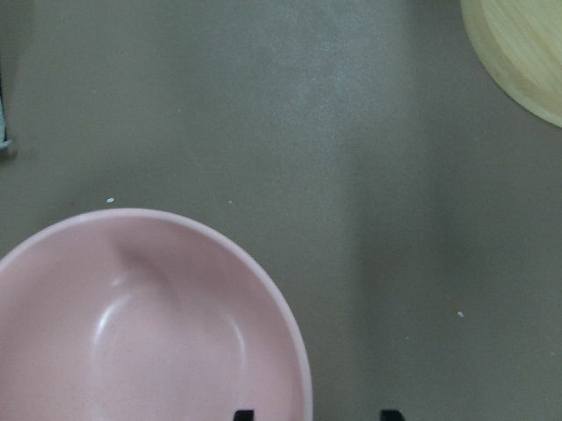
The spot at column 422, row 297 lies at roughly 19.7 centimetres from the camera.
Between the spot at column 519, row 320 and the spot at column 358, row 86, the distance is 13.9 centimetres.
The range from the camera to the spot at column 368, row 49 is 21.3 centimetres.
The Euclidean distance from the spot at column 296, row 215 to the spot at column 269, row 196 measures 1.7 centimetres.
